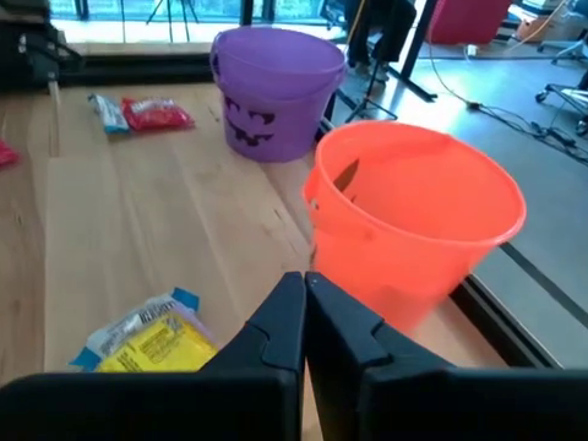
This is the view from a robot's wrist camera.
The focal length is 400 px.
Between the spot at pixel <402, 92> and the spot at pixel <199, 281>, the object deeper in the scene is the spot at pixel <402, 92>.
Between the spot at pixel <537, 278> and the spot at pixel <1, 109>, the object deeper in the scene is the spot at pixel <537, 278>.
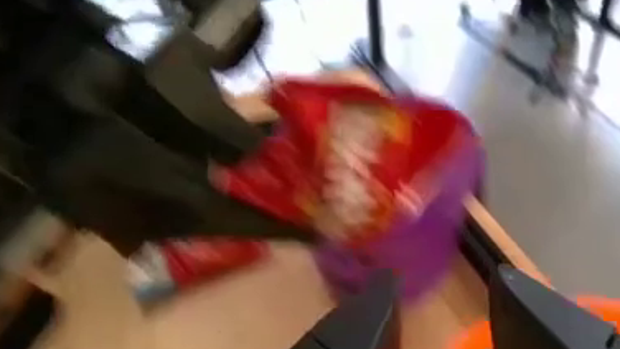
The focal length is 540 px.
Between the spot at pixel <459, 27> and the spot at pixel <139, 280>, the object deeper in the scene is the spot at pixel <459, 27>.
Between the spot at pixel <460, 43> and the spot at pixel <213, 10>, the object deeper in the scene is the spot at pixel <460, 43>.
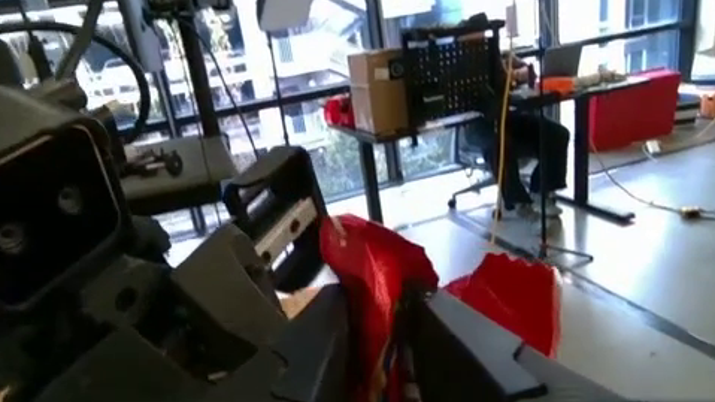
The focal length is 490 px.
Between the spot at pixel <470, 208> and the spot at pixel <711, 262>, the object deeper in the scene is the spot at pixel <470, 208>.
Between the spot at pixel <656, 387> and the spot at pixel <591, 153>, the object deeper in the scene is the spot at pixel <591, 153>.
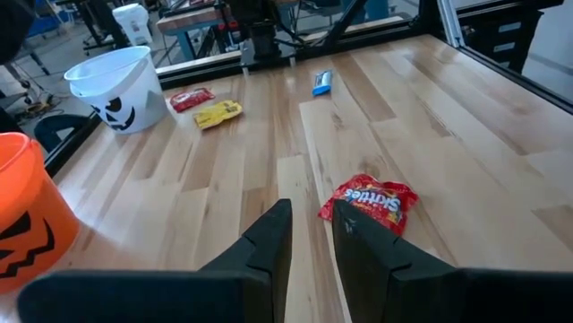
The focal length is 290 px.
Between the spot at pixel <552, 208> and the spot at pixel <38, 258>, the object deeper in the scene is the spot at pixel <38, 258>.
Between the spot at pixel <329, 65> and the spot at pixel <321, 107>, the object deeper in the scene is the spot at pixel <329, 65>.
